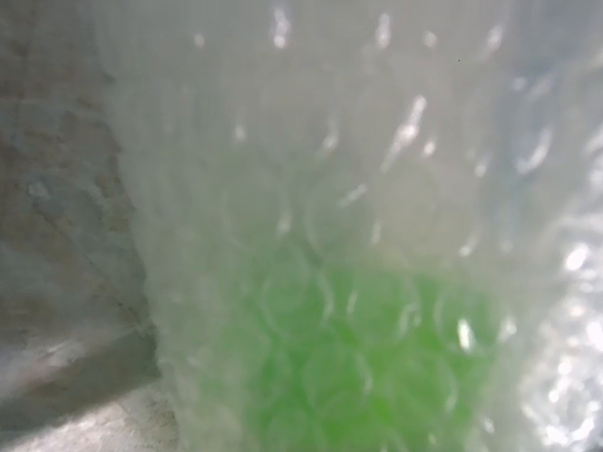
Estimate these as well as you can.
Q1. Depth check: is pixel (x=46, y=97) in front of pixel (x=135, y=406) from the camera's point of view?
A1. Yes.

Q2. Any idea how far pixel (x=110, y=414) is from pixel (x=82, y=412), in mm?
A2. 7 millimeters.

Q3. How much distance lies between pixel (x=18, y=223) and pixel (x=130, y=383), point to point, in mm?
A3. 45 millimeters.

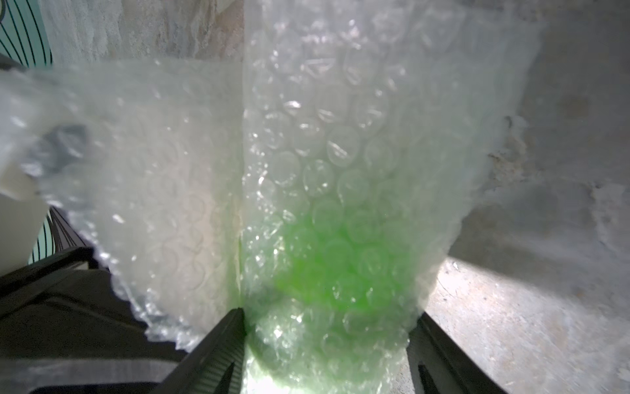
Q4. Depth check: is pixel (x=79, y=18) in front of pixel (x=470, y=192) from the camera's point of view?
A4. No.

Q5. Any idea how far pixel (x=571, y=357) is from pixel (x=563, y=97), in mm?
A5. 104 millimeters.

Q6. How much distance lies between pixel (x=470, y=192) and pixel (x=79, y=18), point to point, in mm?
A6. 457 millimeters.

